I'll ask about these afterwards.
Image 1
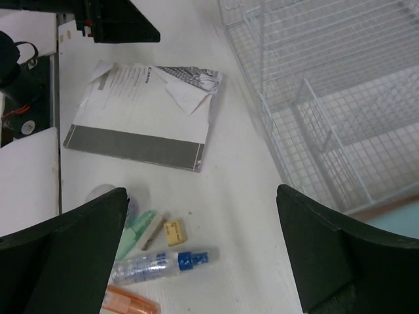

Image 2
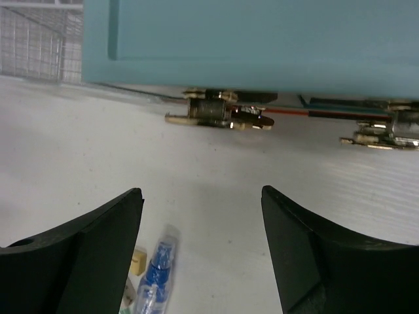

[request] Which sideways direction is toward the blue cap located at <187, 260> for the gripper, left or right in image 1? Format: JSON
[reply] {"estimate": "left"}
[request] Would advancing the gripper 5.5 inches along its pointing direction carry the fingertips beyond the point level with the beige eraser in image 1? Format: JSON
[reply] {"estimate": true}
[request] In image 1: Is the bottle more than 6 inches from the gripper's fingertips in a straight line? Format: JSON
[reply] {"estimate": true}
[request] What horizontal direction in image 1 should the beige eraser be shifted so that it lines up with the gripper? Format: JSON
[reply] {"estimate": "right"}
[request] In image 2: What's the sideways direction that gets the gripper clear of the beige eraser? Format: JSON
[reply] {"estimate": "right"}
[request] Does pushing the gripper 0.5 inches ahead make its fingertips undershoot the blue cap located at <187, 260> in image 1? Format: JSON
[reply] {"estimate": true}
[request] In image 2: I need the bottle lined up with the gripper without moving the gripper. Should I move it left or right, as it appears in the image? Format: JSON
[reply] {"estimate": "right"}
